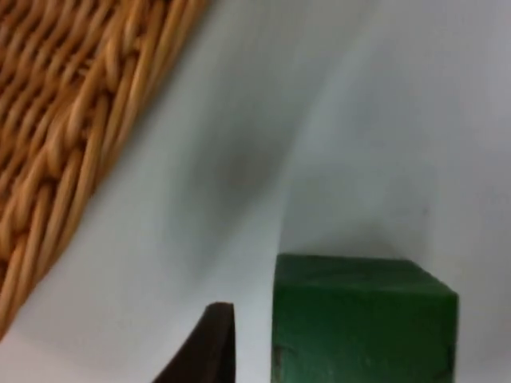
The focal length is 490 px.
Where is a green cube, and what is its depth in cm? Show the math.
Location: (363, 320)
Opposite edges: (272, 318), (457, 321)
Size in pixels = sqrt((457 - 272)**2 + (321 - 318)**2) = 185 px
Real size ~ 4.8 cm
Distance from the camera = focal length * real size / size in pixels = 490 * 4.8 / 185 = 12.7 cm
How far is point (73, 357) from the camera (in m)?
0.188
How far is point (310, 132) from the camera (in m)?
0.176
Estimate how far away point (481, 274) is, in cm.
17.4
